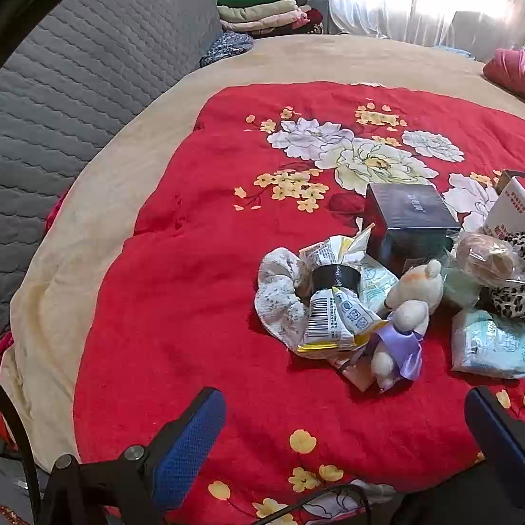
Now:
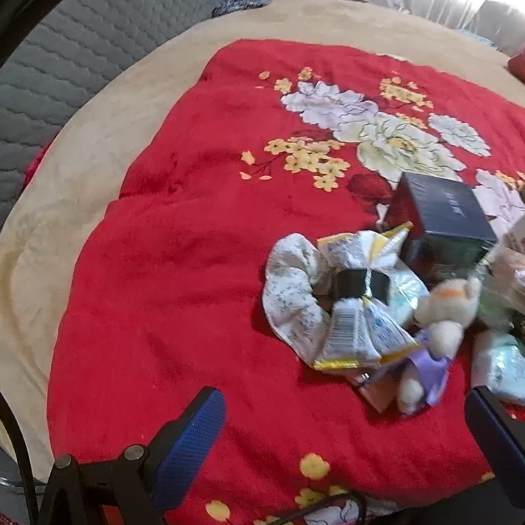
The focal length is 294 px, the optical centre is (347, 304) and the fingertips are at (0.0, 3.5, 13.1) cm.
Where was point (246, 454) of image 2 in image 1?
[243, 437]
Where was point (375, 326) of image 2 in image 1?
[345, 309]
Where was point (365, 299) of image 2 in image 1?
[335, 288]
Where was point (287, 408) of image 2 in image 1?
[279, 393]
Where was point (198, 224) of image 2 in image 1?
[201, 249]
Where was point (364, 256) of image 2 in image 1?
[333, 255]
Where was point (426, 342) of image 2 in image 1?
[391, 319]
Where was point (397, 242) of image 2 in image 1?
[362, 241]
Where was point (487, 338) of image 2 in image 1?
[462, 317]
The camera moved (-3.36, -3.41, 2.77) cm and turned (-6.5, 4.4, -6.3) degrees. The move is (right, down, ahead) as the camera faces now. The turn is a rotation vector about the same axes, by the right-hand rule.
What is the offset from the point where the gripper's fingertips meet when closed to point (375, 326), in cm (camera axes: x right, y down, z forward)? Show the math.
In image 1: (345, 309)
Lens distortion: small
Without the rotation = (345, 309) rotated by (6.5, -4.4, 6.3) degrees = (324, 274)
Disparity in y = 274 - 326 = -52 px
Pixels from centre = 274 - 304 = -30 px
Depth = (focal length × move down - pixels from centre × move ahead) / disparity = (294 × (-3.41) - (-30) × 2.77) / (-52) = (-1002.54 - (-83.1)) / (-52) = -919.44 / (-52) = 17.7 cm
Right of the camera = (x - centre x) × depth / focal length = (375 - 347) × 17.7 / 294 = 1.7 cm
Down from the camera = (y - centre y) × depth / focal length = (326 - 304) × 17.7 / 294 = 1.3 cm
Offset = (right, down, depth) - fingertips = (1.7, 1.3, 17.7) - (0.0, 3.5, 13.1) = (1.7, -2.2, 4.6) cm
Between the fingers? no
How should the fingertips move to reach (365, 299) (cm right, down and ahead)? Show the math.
In image 1: (335, 288)
Lens distortion: small
Without the rotation = (335, 288) rotated by (6.5, -4.4, 6.3) degrees = (316, 252)
Disparity in x = 316 - 365 = -49 px
Pixels from centre = 316 - 347 = -31 px
Depth = (focal length × move right - pixels from centre × move ahead) / disparity = (294 × (-3.36) - (-31) × 2.77) / (-49) = (-987.84 - (-85.87)) / (-49) = -901.97 / (-49) = 18.4 cm
Right of the camera = (x - centre x) × depth / focal length = (365 - 347) × 18.4 / 294 = 1.1 cm
Down from the camera = (y - centre y) × depth / focal length = (299 - 304) × 18.4 / 294 = -0.3 cm
Offset = (right, down, depth) - fingertips = (1.1, -0.3, 18.4) - (0.0, 3.5, 13.1) = (1.1, -3.8, 5.3) cm
Between the fingers? no
